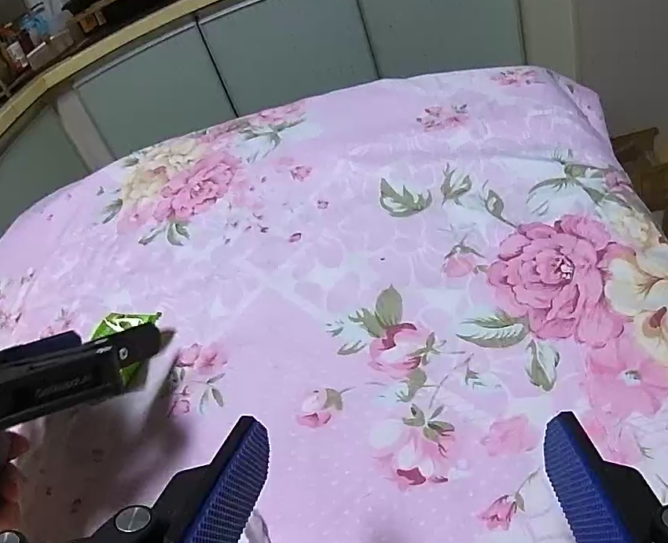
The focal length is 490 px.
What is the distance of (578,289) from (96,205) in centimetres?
43.8

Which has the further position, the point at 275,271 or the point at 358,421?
the point at 275,271

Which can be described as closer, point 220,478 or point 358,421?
point 220,478

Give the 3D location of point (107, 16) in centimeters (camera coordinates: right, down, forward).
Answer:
(-68.2, -73.7, 115.3)

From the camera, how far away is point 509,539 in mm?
147

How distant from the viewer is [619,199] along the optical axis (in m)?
0.246

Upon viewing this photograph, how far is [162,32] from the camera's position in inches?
39.34

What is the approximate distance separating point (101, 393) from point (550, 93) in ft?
1.249

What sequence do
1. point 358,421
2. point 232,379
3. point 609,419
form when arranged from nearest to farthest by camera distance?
point 609,419
point 358,421
point 232,379

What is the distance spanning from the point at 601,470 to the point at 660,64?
1.106m

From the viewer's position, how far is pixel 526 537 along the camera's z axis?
0.145m

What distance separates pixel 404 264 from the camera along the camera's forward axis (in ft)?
0.862

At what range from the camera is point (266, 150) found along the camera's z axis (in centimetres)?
40.1

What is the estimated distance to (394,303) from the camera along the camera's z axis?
0.246m

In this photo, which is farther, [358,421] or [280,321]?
[280,321]

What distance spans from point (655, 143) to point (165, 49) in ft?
3.897

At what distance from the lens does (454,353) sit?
0.213 metres

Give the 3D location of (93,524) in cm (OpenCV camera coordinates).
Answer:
(-13.5, 13.0, 21.1)

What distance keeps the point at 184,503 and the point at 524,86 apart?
40.1 cm

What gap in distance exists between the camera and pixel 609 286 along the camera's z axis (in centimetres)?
20.5

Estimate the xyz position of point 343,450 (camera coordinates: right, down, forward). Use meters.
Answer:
(0.003, 0.077, 0.199)

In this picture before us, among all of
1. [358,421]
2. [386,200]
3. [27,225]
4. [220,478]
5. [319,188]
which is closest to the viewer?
[220,478]

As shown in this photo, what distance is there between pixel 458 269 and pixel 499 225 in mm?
39
